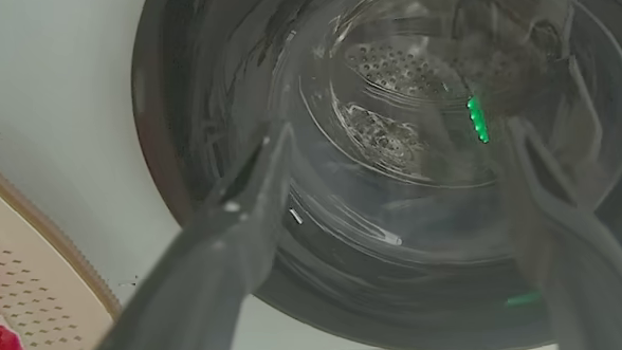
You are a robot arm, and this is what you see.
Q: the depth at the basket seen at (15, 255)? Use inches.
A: Roughly 20.6 in.
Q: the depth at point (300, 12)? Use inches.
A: Roughly 15.3 in.
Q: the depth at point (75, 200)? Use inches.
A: Roughly 23.9 in.
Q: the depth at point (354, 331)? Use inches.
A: Roughly 22.1 in.
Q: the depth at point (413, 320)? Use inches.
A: Roughly 21.4 in.
